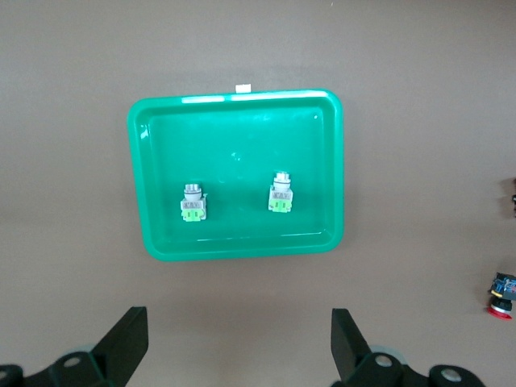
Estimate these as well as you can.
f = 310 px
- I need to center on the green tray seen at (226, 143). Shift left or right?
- Left
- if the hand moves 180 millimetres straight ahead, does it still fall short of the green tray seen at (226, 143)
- Yes
